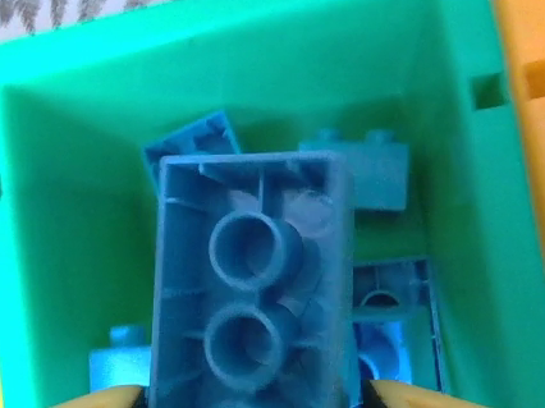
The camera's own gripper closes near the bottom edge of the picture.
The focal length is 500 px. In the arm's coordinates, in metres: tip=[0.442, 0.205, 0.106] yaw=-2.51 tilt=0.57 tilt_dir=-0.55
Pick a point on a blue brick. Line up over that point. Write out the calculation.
Blue brick: pixel (207, 136)
Where the gripper would land: (255, 406)
Error right in the image: about -0.023 m
Error up in the image: about 0.062 m
Image right, in the arm's axes = (cos(yaw), sin(yaw)) = (cos(-2.51), sin(-2.51)) = (-0.807, -0.590)
Image up, in the arm's axes = (-sin(yaw), cos(yaw)) = (0.590, -0.807)
Move = error right * image right + error up * image up = -0.023 * (-0.807, -0.590) + 0.062 * (0.590, -0.807) = (0.055, -0.036) m
Goal = tip + move = (0.442, 0.205) + (0.055, -0.036) = (0.497, 0.169) m
Length of the move = sqrt(0.055^2 + (-0.036)^2) = 0.066 m
Lined up to begin with (within 0.02 m)? 0.066 >= 0.02, so no
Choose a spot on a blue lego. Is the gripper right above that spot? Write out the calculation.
Blue lego: pixel (255, 228)
Where the gripper would land: (255, 406)
Error right in the image: about 0.001 m
Error up in the image: about 0.032 m
Image right, in the arm's axes = (cos(yaw), sin(yaw)) = (cos(-2.51), sin(-2.51)) = (-0.807, -0.590)
Image up, in the arm's axes = (-sin(yaw), cos(yaw)) = (0.590, -0.807)
Move = error right * image right + error up * image up = 0.001 * (-0.807, -0.590) + 0.032 * (0.590, -0.807) = (0.018, -0.026) m
Goal = tip + move = (0.442, 0.205) + (0.018, -0.026) = (0.460, 0.179) m
Length of the move = sqrt(0.018^2 + (-0.026)^2) = 0.032 m
Lined up (within 0.02 m)? 0.032 >= 0.02, so no
